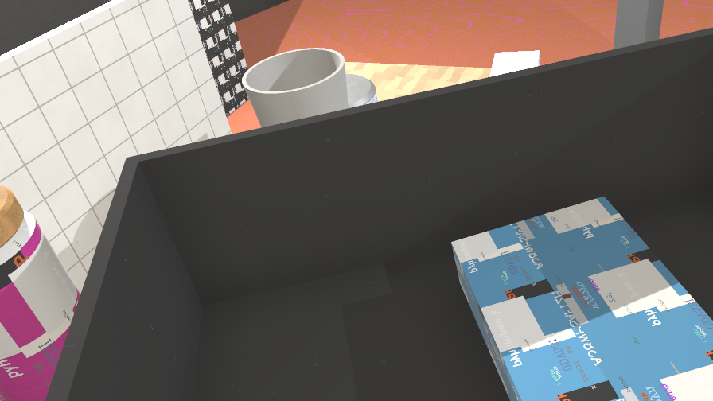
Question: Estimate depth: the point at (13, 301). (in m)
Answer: 0.30 meters

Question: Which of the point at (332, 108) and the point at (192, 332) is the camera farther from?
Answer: the point at (332, 108)

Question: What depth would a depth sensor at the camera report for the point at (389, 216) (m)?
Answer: 0.39 meters

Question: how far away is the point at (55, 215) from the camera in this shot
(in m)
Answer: 0.66 meters

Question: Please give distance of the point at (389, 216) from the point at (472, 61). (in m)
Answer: 1.80 meters

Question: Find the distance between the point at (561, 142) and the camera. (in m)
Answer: 0.38 meters

